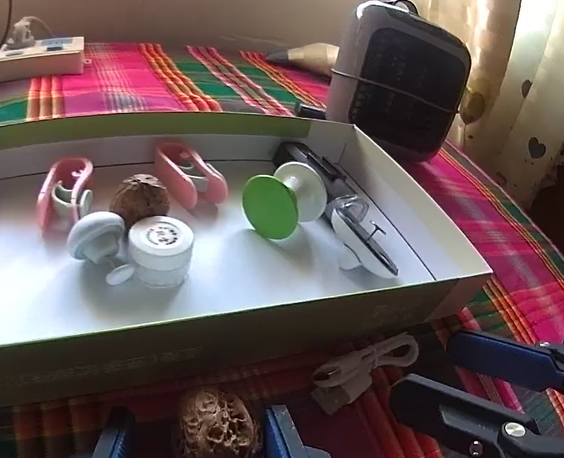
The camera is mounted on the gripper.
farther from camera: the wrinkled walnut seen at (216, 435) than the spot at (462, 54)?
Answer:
No.
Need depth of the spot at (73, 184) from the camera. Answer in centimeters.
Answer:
18.0 centimeters.
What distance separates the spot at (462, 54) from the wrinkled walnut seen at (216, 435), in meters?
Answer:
0.345 meters.
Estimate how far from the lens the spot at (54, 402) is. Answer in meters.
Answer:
0.106 meters.
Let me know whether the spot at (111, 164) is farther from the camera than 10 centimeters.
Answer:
Yes.
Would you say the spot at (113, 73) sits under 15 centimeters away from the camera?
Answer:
No.
